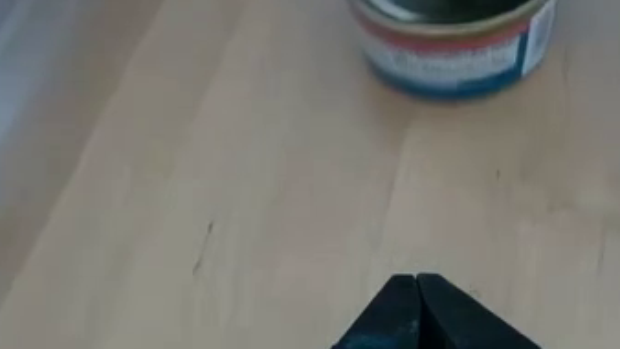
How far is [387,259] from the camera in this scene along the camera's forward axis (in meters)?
0.206

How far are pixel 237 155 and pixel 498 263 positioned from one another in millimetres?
112

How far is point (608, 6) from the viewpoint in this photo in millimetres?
244

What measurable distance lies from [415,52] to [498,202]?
6.2 centimetres

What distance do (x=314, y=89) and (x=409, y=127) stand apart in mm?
47

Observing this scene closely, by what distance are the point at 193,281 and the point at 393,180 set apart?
3.26 inches

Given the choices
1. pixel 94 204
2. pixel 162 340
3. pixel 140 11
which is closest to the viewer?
pixel 162 340

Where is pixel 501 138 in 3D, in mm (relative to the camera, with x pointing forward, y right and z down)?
(222, 73, -13)

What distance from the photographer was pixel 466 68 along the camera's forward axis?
220mm

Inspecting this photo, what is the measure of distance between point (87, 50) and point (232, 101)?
91 mm

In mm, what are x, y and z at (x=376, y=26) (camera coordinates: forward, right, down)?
(218, 25, -54)

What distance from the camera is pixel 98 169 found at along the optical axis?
258 millimetres

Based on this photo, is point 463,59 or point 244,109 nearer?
point 463,59

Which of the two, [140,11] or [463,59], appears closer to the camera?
[463,59]

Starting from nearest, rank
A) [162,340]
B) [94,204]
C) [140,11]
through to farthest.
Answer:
[162,340] < [94,204] < [140,11]

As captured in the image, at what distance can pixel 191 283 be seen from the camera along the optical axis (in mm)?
218

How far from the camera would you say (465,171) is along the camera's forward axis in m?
0.218

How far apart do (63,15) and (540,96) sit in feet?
0.799

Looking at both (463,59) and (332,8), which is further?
(332,8)

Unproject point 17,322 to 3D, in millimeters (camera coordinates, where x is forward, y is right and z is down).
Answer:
(226, -110, 56)

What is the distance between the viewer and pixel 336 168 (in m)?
0.232

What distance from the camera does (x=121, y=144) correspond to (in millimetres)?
263

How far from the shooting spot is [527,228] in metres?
0.200
